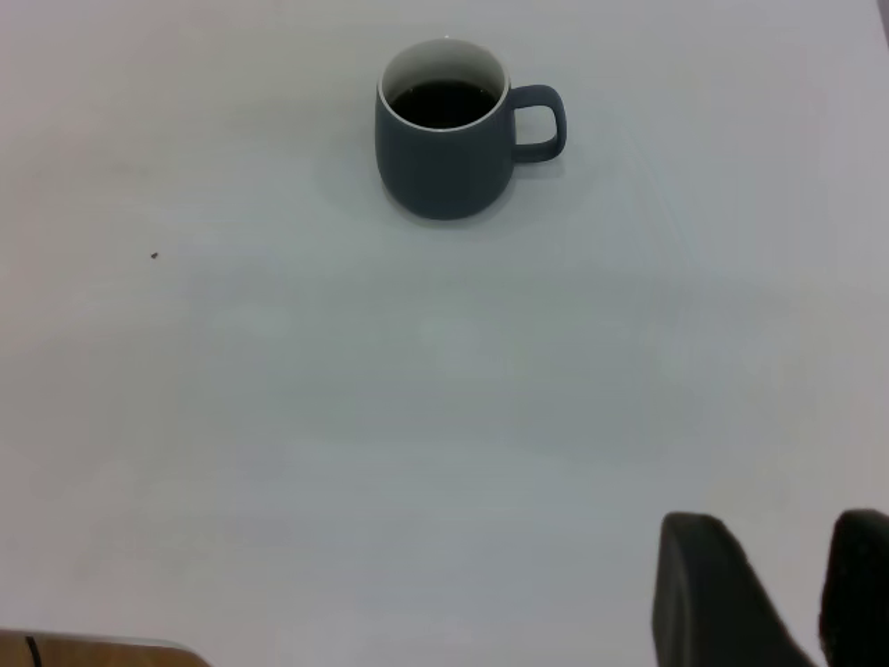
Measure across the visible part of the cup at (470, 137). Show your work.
Real span ≈ 11.1 cm
Endpoints: (470, 43), (470, 216)
Apparent span = 216 - 43 = 173 px
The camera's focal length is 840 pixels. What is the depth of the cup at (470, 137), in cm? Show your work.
Depth = focal length · real span / apparent span = 840 · 11.1 / 173 = 53.9 cm
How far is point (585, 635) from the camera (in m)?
0.45
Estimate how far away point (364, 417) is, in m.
0.51
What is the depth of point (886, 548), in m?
0.11
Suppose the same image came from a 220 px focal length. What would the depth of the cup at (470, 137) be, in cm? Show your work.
Depth = focal length · real span / apparent span = 220 · 11.1 / 173 = 14.1 cm
